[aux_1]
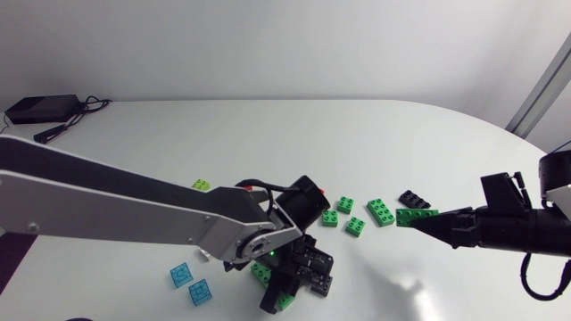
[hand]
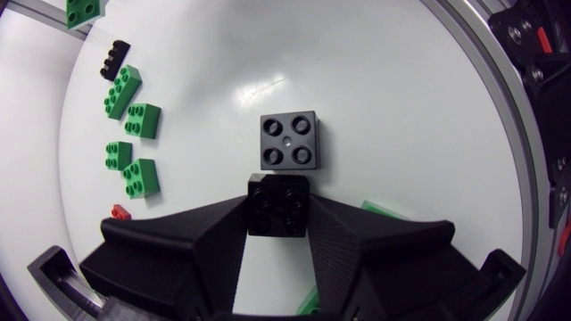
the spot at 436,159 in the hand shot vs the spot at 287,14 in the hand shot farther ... the spot at 287,14 in the hand shot
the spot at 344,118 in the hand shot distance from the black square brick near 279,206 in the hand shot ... 0.065 m
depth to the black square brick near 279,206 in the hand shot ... 0.099 m
